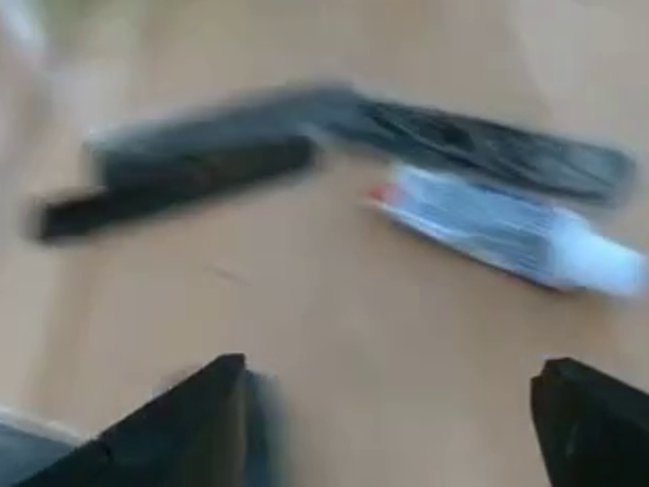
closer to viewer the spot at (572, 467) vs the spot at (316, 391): the spot at (572, 467)
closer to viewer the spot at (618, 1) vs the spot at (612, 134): the spot at (612, 134)
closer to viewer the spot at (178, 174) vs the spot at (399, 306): the spot at (399, 306)
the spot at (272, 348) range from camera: 23 cm
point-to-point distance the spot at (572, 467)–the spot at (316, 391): 13 cm
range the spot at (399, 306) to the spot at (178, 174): 12 cm
